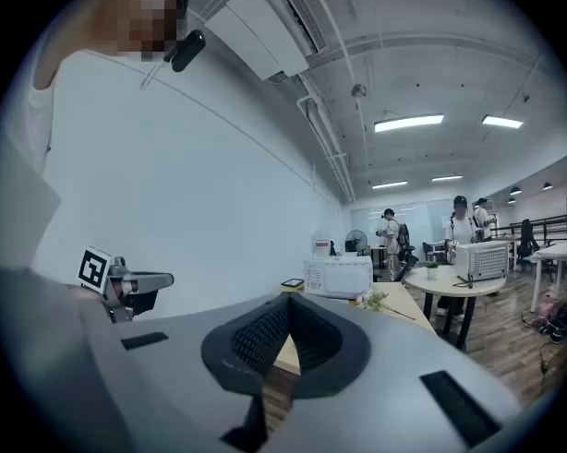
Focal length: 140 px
How distant is the point at [228, 180] from the point at [209, 276] in feet? Digits only. Answer: 2.2
Estimate the camera's range to the point at [228, 180]. Use feet. Digits only. Answer: 3.2
Is the point at [367, 249] further back in the scene than the point at [312, 257]? Return a boolean. Answer: true
The point at [209, 276] closer than the point at [379, 144]? Return a boolean. Answer: true
Calculate the distance from the point at [278, 147] to the point at [367, 249]. Use feet. Digits only. Answer: 16.8
Find the distance between the point at [379, 144] and the point at [312, 257]. Use feet. Digits only. Answer: 12.1
